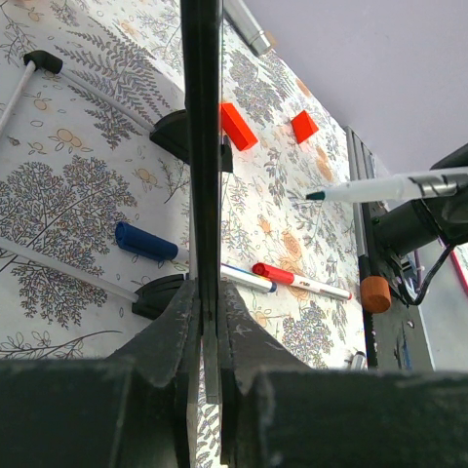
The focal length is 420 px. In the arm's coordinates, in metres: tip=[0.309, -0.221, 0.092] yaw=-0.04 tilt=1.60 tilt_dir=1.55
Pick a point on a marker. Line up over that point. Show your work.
Marker: pixel (428, 184)
Going straight down, the gripper lands at: (90, 369)
Error right in the picture ≈ 0.047 m
Error up in the picture ≈ 0.032 m
Picture right, in the arm's axes = (cos(yaw), sin(yaw)) = (cos(-0.04), sin(-0.04)) = (0.999, -0.040)
Picture up, in the arm's axes = (-sin(yaw), cos(yaw)) = (0.040, 0.999)
Move = error right × picture right + error up × picture up = 0.047 × (0.999, -0.040) + 0.032 × (0.040, 0.999) = (0.048, 0.030) m
New position = tip + move = (0.309, -0.221) + (0.048, 0.030) = (0.357, -0.191) m
Length of the move = √(0.048² + 0.030²) = 0.057 m
Lined up already (within 0.02 m)? 0.057 ≥ 0.02, so no
